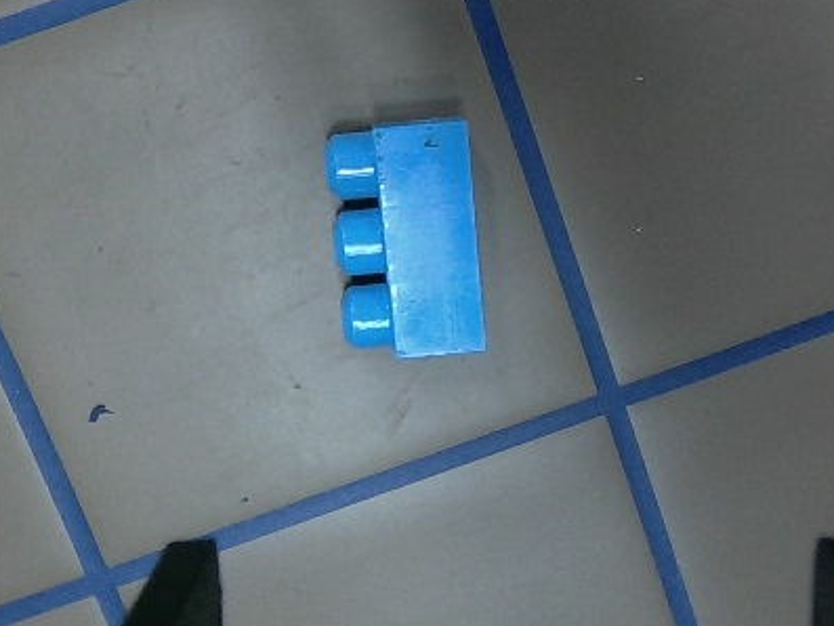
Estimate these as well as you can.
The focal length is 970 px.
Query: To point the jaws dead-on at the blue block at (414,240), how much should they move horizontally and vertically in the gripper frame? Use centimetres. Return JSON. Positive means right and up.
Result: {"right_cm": -2.7, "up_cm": 1.9}
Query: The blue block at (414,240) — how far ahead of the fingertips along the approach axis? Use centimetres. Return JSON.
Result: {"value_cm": 23.1}
